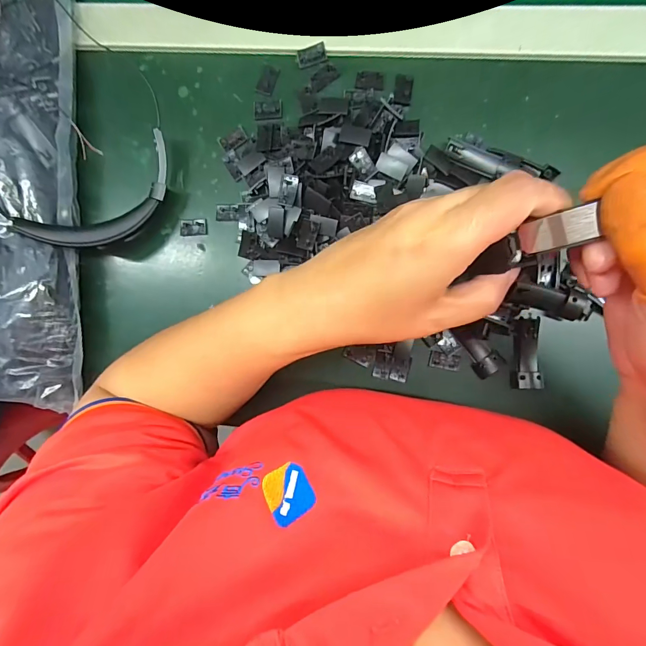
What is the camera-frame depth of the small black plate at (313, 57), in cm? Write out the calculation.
Opposite edges: (296, 61), (326, 51)
True size across the line of sight ≈ 2.8 cm
Size in pixels = √((326 - 296)² + (61 - 51)²) = 32 px
Focal length ≈ 390 px
Distance from the camera = focal length × true size / size in pixels = 390 × 2.8 / 32 = 34.1 cm
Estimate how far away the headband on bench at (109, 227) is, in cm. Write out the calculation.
Opposite edges: (8, 227), (165, 148)
True size across the line of sight ≈ 15.5 cm
Size in pixels = √((165 - 8)² + (227 - 148)²) = 176 px
Distance from the camera = focal length × true size / size in pixels = 390 × 15.5 / 176 = 34.3 cm
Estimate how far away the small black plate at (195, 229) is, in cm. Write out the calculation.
Opposite edges: (179, 228), (207, 227)
True size across the line of sight ≈ 2.6 cm
Size in pixels = √((207 - 179)² + (228 - 227)²) = 28 px
Distance from the camera = focal length × true size / size in pixels = 390 × 2.6 / 28 = 36.2 cm
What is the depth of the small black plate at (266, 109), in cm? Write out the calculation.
Opposite edges: (254, 110), (282, 110)
True size across the line of sight ≈ 2.6 cm
Size in pixels = 282 - 254 = 28 px
Distance from the camera = focal length × true size / size in pixels = 390 × 2.6 / 28 = 36.2 cm
